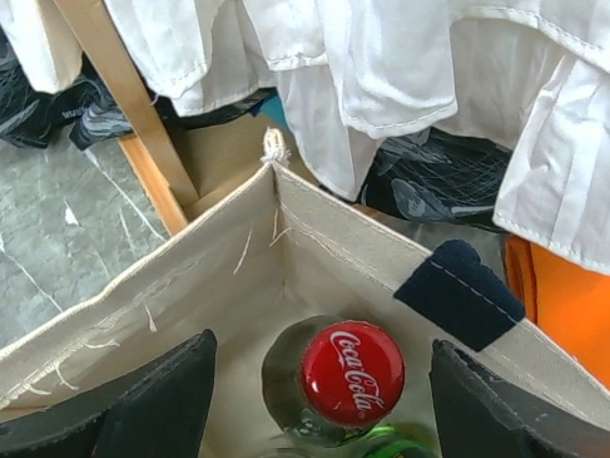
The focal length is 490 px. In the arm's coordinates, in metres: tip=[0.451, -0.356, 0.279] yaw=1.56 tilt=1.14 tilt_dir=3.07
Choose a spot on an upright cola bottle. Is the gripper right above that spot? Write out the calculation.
Upright cola bottle: at (353, 372)
Spot straight below the gripper: (322, 347)
Error right in the image: about 0.006 m
Error up in the image: about -0.009 m
Image right, in the arm's axes = (cos(yaw), sin(yaw)) = (cos(1.56), sin(1.56)) = (0.011, 1.000)
Image up, in the arm's axes = (-sin(yaw), cos(yaw)) = (-1.000, 0.011)
Move = error right * image right + error up * image up = 0.006 * (0.011, 1.000) + (-0.009) * (-1.000, 0.011) = (0.009, 0.006) m
Goal = tip + move = (0.451, -0.356) + (0.009, 0.006) = (0.460, -0.350) m
Distance to move = sqrt(0.009^2 + 0.006^2) = 0.011 m
Lined up (within 0.02 m)? 0.011 < 0.02, so yes
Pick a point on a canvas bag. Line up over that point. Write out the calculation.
Canvas bag: at (180, 292)
Spot straight below the gripper: (322, 347)
Error right in the image: about -0.050 m
Error up in the image: about 0.023 m
Image right, in the arm's axes = (cos(yaw), sin(yaw)) = (cos(1.56), sin(1.56)) = (0.011, 1.000)
Image up, in the arm's axes = (-sin(yaw), cos(yaw)) = (-1.000, 0.011)
Move = error right * image right + error up * image up = -0.050 * (0.011, 1.000) + 0.023 * (-1.000, 0.011) = (-0.024, -0.050) m
Goal = tip + move = (0.451, -0.356) + (-0.024, -0.050) = (0.427, -0.406) m
Distance to move = sqrt((-0.024)^2 + (-0.050)^2) = 0.055 m
Lined up before the move (within 0.02 m)? 0.055 >= 0.02, so no
